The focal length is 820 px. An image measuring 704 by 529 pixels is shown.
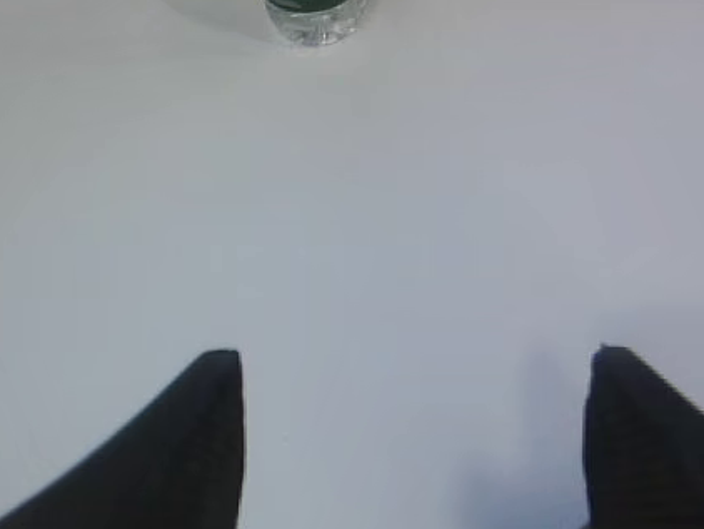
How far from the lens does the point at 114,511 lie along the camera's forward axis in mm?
81

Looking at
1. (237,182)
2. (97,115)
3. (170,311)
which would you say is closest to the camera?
(170,311)

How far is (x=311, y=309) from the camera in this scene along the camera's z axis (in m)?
0.39

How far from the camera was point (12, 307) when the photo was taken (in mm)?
415

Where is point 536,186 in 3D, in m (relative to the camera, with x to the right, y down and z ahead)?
(0.094, -0.040, 0.414)

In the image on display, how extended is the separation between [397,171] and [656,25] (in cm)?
18.2

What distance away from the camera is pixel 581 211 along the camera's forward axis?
403 mm

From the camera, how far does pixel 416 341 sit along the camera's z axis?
37.7 centimetres

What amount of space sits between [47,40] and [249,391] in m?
0.28

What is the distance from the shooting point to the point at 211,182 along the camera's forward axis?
0.44 meters

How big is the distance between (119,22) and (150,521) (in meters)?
0.49

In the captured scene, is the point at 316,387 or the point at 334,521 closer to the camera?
the point at 334,521

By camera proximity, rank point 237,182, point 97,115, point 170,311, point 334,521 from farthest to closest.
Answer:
point 97,115 > point 237,182 > point 170,311 > point 334,521

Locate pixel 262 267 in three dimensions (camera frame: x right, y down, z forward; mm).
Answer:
(-44, 1, 408)

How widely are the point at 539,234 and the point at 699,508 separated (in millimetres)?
327

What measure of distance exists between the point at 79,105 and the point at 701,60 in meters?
0.36

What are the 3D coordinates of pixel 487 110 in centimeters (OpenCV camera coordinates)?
(7.5, -8.5, 44.5)

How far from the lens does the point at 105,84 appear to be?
492 millimetres

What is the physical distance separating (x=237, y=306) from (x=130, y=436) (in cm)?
30.5

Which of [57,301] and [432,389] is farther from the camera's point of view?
[57,301]

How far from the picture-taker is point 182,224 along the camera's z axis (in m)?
0.43

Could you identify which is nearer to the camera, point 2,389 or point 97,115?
point 2,389

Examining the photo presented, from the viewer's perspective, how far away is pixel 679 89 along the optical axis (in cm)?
43.6
